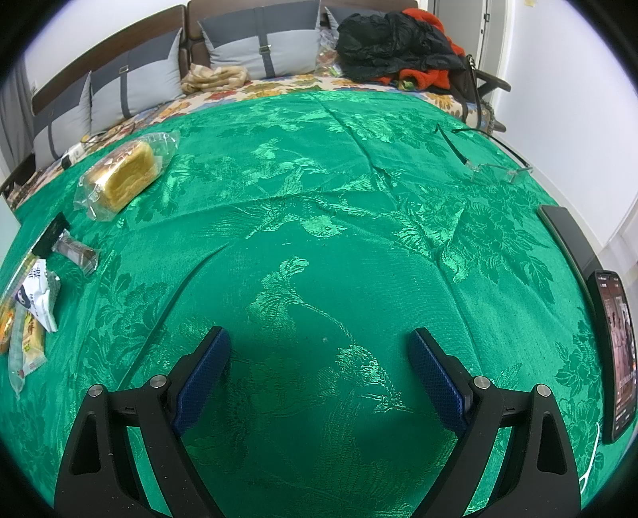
[INFO] the bagged bread loaf z-depth: 6.7 inches.
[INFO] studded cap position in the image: Not in view.
